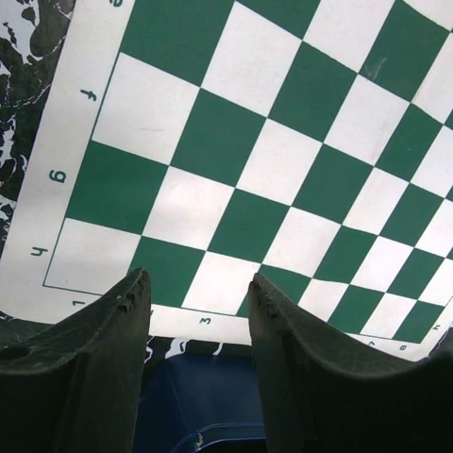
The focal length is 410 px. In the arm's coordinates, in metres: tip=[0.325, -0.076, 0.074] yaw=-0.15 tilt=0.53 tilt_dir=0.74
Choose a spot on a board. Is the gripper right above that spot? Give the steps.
Board: pixel (324, 143)
Going straight down, the gripper lands at: (157, 215)
Error right in the image ≈ 0.089 m
Error up in the image ≈ 0.028 m
Image right, in the arm's axes = (cos(yaw), sin(yaw)) = (cos(-0.15), sin(-0.15)) = (0.989, -0.149)
Image up, in the arm's axes = (-sin(yaw), cos(yaw)) = (0.149, 0.989)
Move = error right × image right + error up × image up = 0.089 × (0.989, -0.149) + 0.028 × (0.149, 0.989) = (0.092, 0.014) m
Goal = tip + move = (0.325, -0.076) + (0.092, 0.014) = (0.417, -0.062) m
Distance to move = √(0.092² + 0.014²) = 0.093 m
Lined up (within 0.02 m)? 0.093 ≥ 0.02, so no
